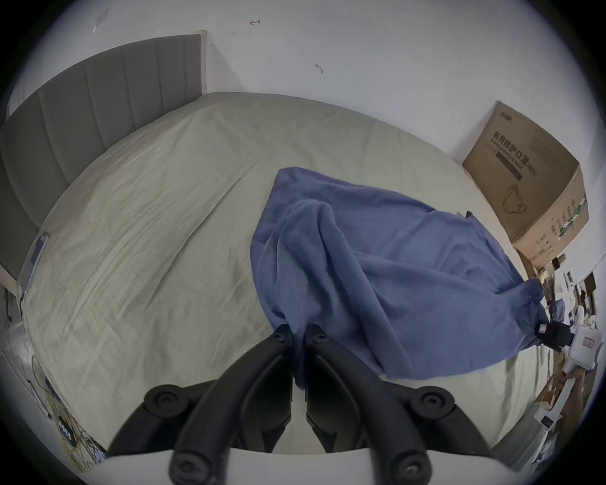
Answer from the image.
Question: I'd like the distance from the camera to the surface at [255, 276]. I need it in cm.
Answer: 18.4

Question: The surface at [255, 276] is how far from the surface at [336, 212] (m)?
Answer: 0.136

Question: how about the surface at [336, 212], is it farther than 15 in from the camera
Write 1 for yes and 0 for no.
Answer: 0

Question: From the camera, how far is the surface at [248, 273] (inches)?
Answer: 7.6

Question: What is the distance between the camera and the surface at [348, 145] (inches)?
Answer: 16.7

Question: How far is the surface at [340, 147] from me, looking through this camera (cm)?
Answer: 40.4

